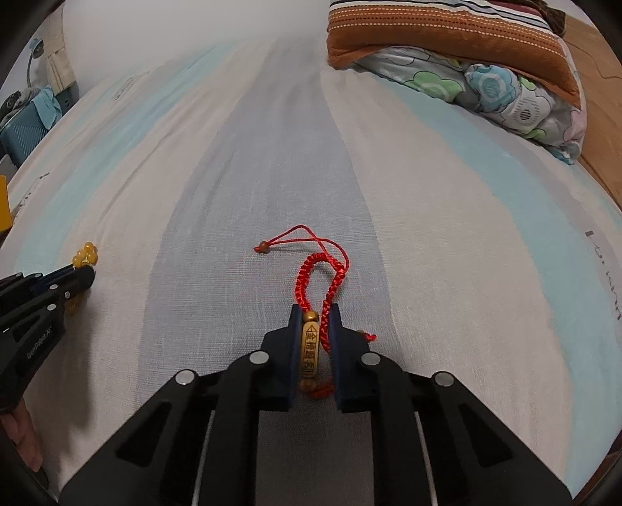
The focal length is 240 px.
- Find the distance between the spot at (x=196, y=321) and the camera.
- 11.4 cm
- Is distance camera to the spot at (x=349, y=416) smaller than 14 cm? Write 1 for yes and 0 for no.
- 1
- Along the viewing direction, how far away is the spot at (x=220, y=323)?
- 11.4 cm
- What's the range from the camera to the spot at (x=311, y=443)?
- 8.3 cm
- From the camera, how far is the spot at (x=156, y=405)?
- 4.8 cm
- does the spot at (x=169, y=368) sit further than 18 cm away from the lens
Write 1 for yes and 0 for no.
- 0
